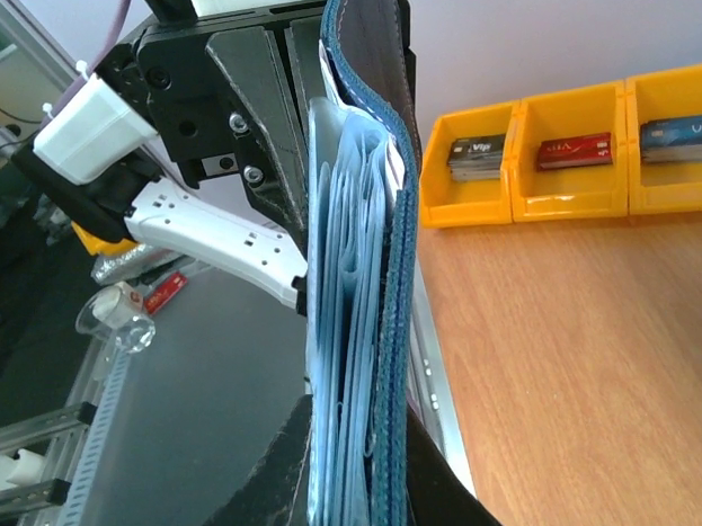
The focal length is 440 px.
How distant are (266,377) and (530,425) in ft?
1.069

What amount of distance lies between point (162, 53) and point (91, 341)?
0.830m

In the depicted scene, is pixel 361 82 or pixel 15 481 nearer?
pixel 361 82

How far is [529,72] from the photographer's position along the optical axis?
636mm

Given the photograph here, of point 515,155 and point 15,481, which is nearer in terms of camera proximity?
point 515,155

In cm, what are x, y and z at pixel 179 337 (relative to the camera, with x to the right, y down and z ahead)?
(-27.6, 12.0, 71.1)

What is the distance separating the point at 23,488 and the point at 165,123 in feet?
2.321

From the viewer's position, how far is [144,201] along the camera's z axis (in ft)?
1.478

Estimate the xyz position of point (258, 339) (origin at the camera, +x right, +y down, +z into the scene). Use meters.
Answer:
(-0.132, 0.109, 0.632)

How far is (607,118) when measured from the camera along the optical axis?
1.839 ft

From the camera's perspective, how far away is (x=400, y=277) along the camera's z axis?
0.212 ft

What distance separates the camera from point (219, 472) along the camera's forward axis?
1.705 ft

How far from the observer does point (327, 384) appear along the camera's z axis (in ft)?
0.206

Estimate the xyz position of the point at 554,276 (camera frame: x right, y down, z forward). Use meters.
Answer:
(0.228, 0.015, 0.495)

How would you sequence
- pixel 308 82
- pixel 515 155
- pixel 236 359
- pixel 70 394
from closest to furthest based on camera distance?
pixel 308 82, pixel 515 155, pixel 236 359, pixel 70 394

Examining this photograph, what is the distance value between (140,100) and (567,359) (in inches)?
16.81

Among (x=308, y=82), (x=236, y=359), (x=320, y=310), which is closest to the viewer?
(x=320, y=310)

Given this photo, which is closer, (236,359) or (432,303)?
(432,303)

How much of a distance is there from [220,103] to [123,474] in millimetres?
602

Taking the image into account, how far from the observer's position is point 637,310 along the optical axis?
433 millimetres

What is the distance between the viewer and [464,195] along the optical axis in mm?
632

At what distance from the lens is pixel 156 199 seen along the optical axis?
453 mm

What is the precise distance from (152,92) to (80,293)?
10.180ft
